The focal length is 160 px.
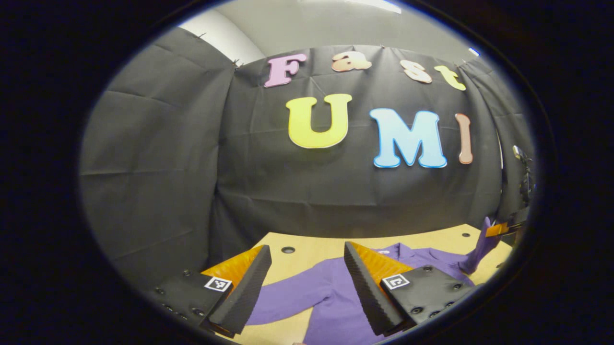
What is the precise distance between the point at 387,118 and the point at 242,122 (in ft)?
2.92

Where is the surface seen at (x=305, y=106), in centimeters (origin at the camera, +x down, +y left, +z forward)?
(-45.4, 0.6, 79.7)

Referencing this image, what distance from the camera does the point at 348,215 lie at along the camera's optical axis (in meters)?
0.73

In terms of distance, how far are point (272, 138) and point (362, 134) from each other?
499mm

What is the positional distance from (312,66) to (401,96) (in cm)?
63.5

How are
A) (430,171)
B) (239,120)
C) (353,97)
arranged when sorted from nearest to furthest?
(430,171) < (353,97) < (239,120)

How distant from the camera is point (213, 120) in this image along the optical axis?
36.14 inches

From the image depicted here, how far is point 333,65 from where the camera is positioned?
2.532 ft

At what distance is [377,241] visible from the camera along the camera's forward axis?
61.5cm

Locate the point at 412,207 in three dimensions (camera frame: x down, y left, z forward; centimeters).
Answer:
(18.4, -54.8, 63.7)

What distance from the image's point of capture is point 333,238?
0.68 m

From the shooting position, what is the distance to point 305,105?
79.6 centimetres

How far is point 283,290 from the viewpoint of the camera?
1.065 ft

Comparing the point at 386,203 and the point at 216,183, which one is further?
the point at 216,183

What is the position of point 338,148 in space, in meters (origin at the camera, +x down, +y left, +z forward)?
(-0.159, -0.161, 0.745)

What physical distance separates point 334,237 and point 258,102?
105.1 centimetres

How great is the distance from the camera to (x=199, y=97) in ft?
2.41

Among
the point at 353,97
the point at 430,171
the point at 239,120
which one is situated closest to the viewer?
the point at 430,171

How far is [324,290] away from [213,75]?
1590 mm

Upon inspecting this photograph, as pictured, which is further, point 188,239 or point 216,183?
point 216,183

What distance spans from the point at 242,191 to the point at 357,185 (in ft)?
2.21

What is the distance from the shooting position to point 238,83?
0.96 metres

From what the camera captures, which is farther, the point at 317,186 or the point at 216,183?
the point at 216,183
